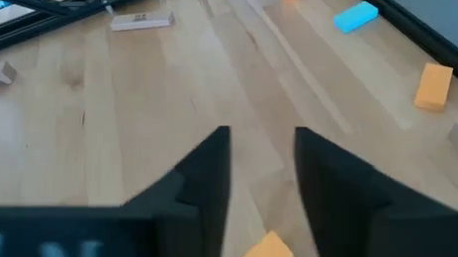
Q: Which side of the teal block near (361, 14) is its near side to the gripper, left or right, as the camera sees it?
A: left
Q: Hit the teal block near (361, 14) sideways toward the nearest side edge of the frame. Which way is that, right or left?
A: right
